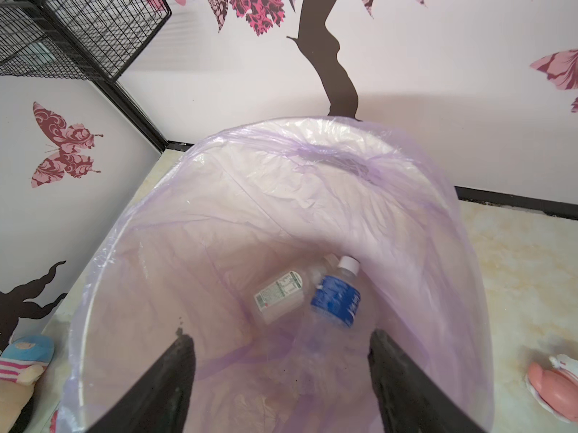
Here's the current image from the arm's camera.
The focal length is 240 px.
Prompt: Do we move right or left to line up with the pink toy?
Response: right

Prompt: What is the vertical displacement of the pink toy from the gripper axis in the gripper's own frame? (Unit: millimeters)
Response: down by 208 millimetres

Prompt: camera to the pink toy distance pls
(Unit: millimeters)
Response: around 278 millimetres

